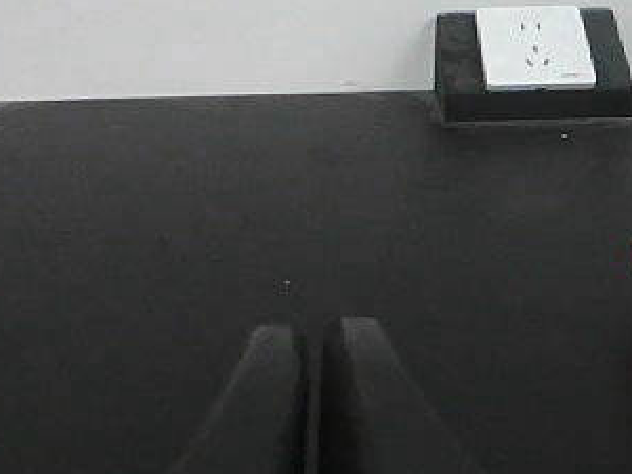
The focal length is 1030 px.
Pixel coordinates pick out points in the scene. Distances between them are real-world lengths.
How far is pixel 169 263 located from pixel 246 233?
5.6cm

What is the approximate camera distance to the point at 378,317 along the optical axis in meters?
0.529

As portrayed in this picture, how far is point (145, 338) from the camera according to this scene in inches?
20.38

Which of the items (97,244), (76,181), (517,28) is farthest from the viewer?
(517,28)

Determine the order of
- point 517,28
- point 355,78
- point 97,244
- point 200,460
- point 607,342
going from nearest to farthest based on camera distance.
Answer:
point 200,460 → point 607,342 → point 97,244 → point 517,28 → point 355,78

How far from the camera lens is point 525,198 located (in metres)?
0.662

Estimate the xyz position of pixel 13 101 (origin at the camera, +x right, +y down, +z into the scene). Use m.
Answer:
(-0.258, -0.116, 0.882)

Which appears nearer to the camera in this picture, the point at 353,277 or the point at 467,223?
the point at 353,277

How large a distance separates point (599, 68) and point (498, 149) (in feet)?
0.414

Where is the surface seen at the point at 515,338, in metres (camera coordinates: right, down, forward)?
(0.095, 0.048, 0.503)

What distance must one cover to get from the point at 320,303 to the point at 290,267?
0.146ft

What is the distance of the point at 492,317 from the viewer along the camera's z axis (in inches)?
20.63

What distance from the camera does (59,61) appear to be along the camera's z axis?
872 millimetres

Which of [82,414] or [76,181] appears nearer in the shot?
[82,414]

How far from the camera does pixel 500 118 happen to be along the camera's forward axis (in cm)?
79.7

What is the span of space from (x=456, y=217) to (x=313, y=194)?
98 mm

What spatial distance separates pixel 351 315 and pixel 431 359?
5.8 centimetres

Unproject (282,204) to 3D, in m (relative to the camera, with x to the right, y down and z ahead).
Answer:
(-0.021, -0.021, 0.667)

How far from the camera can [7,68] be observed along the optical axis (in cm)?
87.5

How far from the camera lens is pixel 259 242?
0.614 metres

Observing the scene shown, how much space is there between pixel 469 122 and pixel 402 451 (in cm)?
72.5

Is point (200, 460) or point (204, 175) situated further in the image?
point (204, 175)

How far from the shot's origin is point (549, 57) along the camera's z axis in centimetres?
80.4
